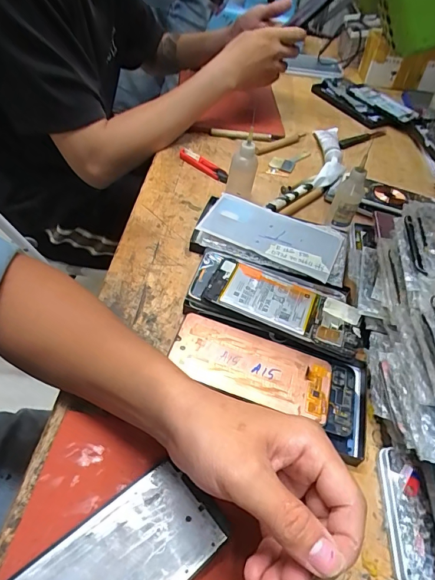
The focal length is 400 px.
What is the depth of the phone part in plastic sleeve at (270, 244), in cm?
49.5
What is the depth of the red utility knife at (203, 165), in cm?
62.3
